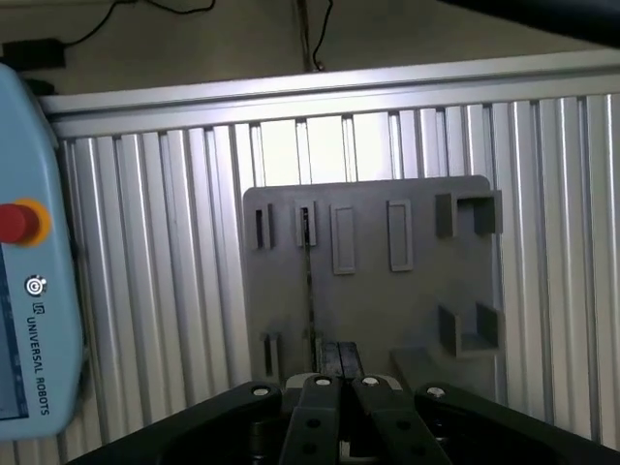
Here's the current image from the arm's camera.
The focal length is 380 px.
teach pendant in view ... yes
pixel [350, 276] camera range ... 32.1 cm
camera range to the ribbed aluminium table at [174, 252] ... 33.3 cm
